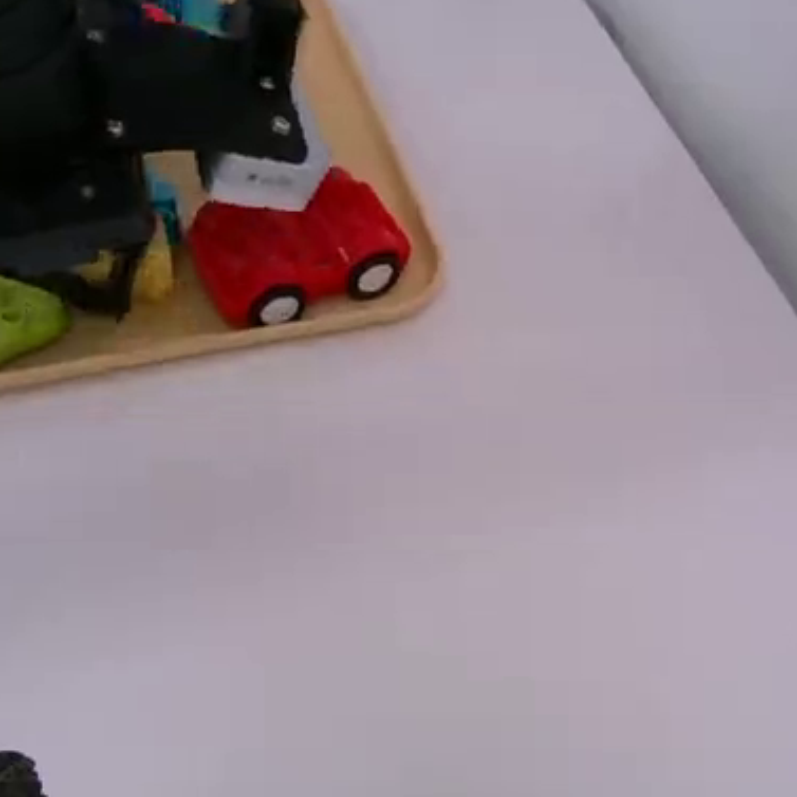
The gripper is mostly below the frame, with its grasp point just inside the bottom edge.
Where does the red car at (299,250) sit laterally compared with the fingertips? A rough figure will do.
left by 6 cm

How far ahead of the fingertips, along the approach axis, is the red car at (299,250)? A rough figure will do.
30 cm

